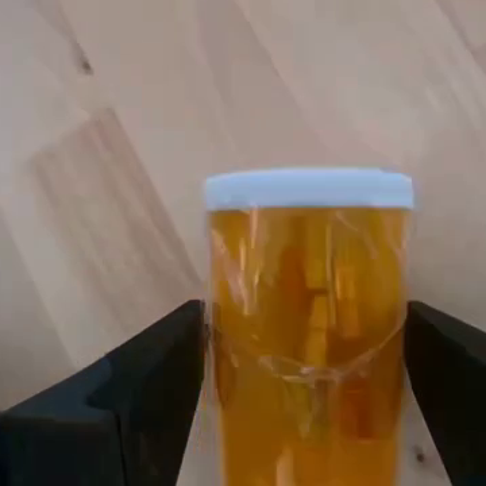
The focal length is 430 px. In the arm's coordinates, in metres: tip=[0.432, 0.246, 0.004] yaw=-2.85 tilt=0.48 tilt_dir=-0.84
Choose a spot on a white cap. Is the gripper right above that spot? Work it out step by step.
White cap: pixel (309, 189)
Where the gripper would land: (311, 316)
Gap right in the image ≈ 0.003 m
Gap up in the image ≈ 0.027 m
Image right, in the arm's axes = (cos(yaw), sin(yaw)) = (cos(-2.85), sin(-2.85)) = (-0.958, -0.287)
Image up, in the arm's axes = (-sin(yaw), cos(yaw)) = (0.287, -0.958)
Move = gap right * image right + gap up * image up = 0.003 * (-0.958, -0.287) + 0.027 * (0.287, -0.958) = (0.005, -0.027) m
New position = tip + move = (0.432, 0.246) + (0.005, -0.027) = (0.437, 0.219) m
Length of the move = sqrt(0.005^2 + (-0.027)^2) = 0.027 m
Lined up (within 0.02 m)? 0.027 >= 0.02, so no
